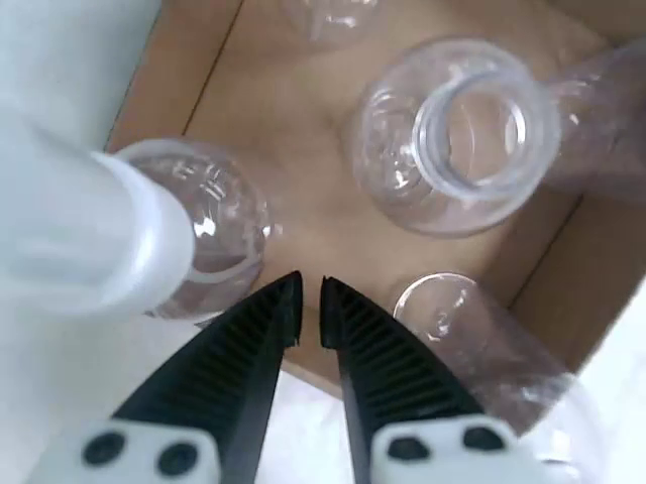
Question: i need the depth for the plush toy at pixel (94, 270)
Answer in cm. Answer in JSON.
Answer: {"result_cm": null}

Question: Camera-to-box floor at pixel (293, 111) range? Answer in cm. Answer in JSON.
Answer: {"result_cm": 19.2}

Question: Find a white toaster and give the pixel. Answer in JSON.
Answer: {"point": null}

